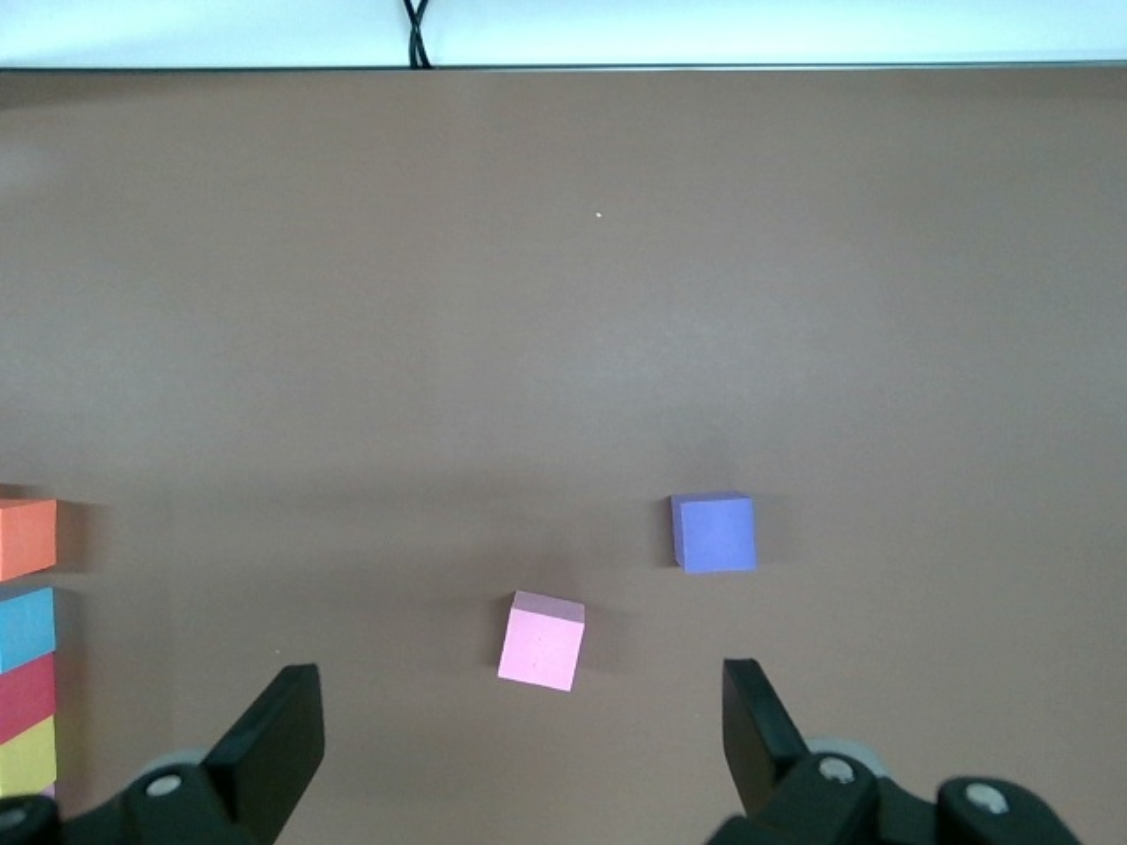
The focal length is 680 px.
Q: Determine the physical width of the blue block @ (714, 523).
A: around 6.4cm
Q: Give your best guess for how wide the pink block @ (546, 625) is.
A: around 6.2cm
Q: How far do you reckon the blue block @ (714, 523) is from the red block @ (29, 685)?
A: around 61.9cm
